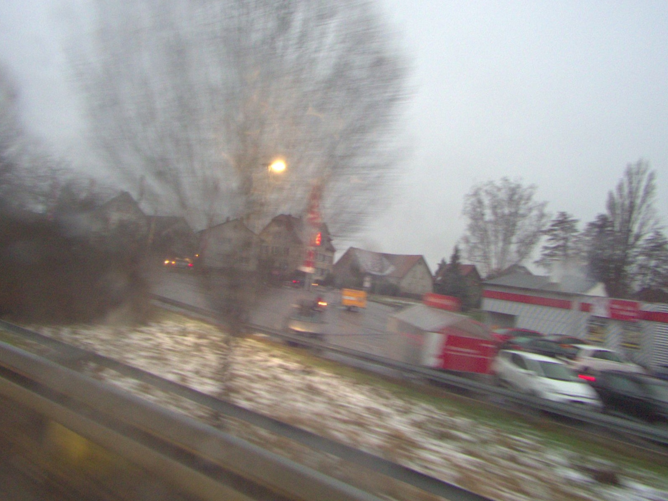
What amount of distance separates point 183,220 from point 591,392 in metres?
13.0

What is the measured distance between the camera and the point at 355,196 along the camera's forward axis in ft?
20.9

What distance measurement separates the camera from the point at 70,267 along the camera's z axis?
15207 millimetres

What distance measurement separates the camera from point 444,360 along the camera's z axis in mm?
14032

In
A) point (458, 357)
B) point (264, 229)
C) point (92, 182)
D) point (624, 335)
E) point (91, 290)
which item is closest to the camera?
point (264, 229)

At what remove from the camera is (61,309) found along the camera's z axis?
15602 mm

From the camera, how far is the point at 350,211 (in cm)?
602

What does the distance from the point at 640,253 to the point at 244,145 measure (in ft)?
290

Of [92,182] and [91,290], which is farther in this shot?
[92,182]

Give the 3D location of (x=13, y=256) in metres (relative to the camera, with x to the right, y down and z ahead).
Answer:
(-12.15, 0.20, 15.08)

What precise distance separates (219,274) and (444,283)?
55.0 m

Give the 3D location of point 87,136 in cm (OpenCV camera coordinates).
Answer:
(-290, -129, 476)

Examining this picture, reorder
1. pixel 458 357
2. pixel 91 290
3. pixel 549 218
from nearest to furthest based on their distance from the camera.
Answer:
pixel 458 357, pixel 91 290, pixel 549 218

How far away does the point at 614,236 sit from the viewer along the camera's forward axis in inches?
2663

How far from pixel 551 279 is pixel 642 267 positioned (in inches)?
1862

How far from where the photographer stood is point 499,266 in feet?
232

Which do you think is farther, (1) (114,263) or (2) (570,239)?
(2) (570,239)

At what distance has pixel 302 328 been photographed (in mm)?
17719

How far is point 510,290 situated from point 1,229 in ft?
122

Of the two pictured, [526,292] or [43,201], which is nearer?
[43,201]

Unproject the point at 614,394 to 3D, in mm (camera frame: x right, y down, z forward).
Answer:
(8470, 4208, 12729)

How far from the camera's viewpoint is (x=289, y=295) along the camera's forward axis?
635 centimetres

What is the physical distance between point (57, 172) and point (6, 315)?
7934 mm
